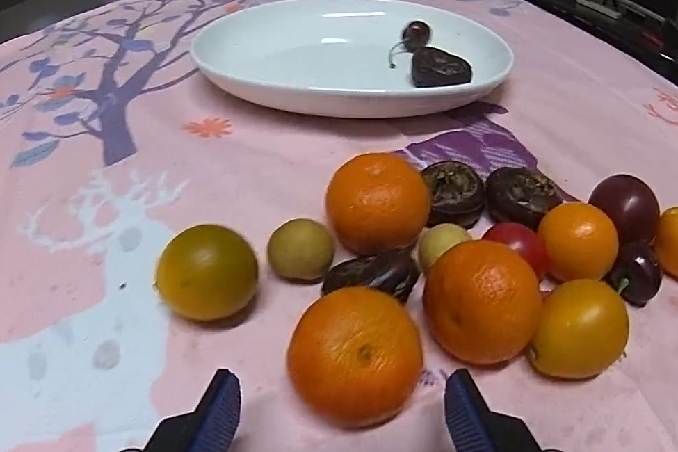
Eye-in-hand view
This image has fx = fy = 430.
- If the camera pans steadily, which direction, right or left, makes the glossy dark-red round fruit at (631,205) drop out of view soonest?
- left
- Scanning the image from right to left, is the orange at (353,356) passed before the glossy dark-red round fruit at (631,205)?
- no
